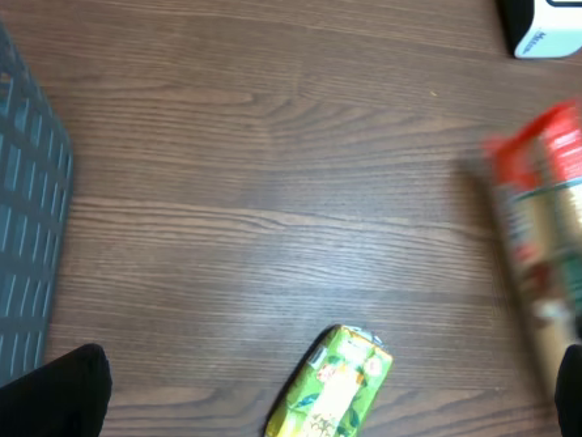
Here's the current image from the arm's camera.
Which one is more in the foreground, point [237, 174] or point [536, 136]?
Point [536, 136]
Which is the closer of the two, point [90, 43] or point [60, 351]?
Point [60, 351]
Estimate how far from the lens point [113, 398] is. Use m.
Around 0.366 m
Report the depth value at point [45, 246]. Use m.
Around 0.343 m
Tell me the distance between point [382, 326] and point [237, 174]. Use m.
Around 0.201 m
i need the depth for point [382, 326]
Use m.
Around 0.398 m
